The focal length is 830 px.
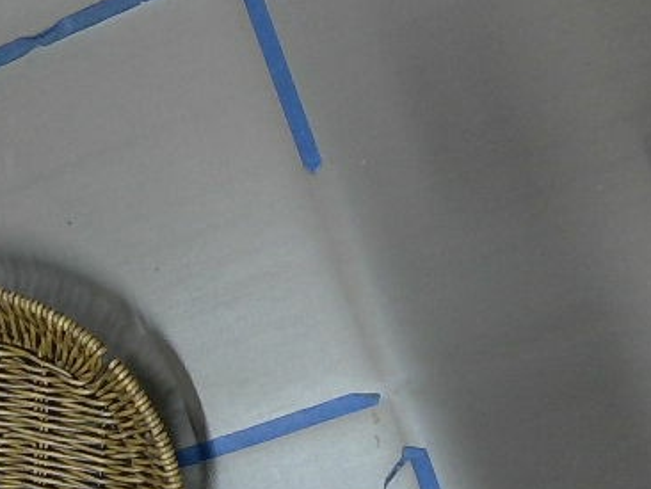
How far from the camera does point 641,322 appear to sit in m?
0.41

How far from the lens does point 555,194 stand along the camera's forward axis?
0.41 m

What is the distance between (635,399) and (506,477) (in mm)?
74

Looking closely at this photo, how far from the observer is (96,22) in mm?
433

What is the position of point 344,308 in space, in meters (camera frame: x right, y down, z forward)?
(0.009, 0.033, 0.428)

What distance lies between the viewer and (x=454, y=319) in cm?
42.1

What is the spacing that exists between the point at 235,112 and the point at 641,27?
19.8 cm

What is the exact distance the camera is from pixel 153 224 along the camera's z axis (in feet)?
1.43

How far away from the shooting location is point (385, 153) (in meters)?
0.42

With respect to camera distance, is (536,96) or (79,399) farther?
(79,399)

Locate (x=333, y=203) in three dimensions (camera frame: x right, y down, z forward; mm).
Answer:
(4, -21, 425)

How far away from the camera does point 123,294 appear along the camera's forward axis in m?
0.44

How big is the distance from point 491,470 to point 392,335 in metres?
0.09

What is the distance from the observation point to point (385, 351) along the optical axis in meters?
0.43

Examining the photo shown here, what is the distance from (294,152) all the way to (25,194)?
148mm

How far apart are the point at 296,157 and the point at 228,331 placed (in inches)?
3.84

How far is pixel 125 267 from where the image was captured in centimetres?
44.0

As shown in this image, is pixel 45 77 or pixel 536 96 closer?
pixel 536 96

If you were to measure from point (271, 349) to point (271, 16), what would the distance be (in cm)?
17.0

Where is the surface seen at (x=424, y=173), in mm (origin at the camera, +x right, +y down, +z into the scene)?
(49, -35, 420)
